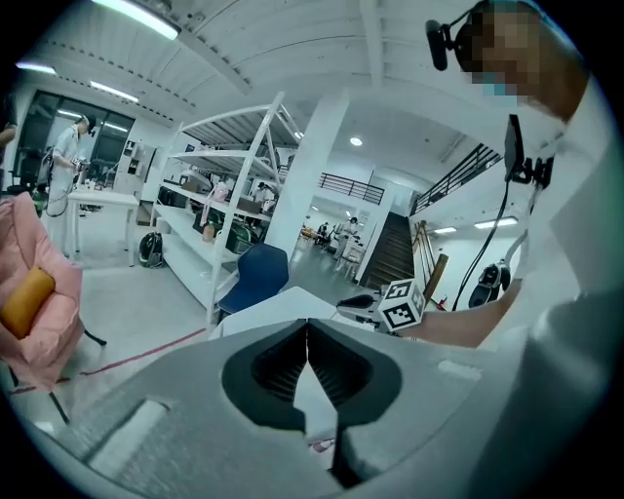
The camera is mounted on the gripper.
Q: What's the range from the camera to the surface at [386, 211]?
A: Somewhere near 3.157 m.
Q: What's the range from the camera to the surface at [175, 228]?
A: Somewhere near 1.271 m.
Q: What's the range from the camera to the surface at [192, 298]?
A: Somewhere near 1.274 m.
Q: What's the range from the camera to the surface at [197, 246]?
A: Somewhere near 1.146 m.
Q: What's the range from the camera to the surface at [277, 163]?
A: Somewhere near 1.264 m.
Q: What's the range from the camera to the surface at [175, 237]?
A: Somewhere near 2.005 m.
